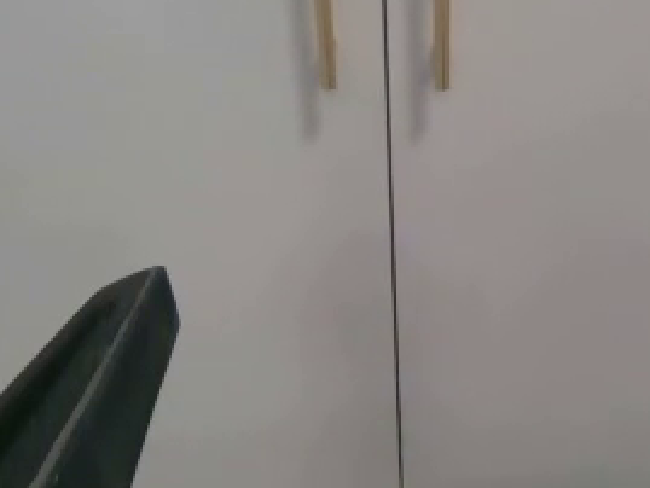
Between pixel [554, 450] and pixel [397, 252], the nearer to the camera turns out to be pixel [397, 252].
Pixel [402, 102] has a depth from the camera of 22 inches.
The range from the camera to pixel [363, 107] is 23 inches.
From where the picture was taken, pixel [631, 221] is about 23 inches away.
The distance from the camera to pixel [457, 97] is 22 inches.
The range from the camera to pixel [37, 68] is 23 inches.
